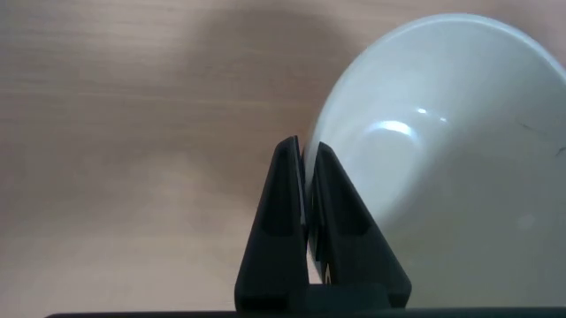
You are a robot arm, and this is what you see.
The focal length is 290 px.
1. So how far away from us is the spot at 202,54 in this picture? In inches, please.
7.8 inches
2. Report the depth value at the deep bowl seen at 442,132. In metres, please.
0.176 metres
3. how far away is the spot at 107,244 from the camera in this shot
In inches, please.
7.0 inches
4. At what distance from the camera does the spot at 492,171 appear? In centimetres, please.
17.0 centimetres
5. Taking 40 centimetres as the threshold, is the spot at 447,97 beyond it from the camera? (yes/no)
No
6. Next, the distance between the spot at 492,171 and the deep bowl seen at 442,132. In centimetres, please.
3.6 centimetres
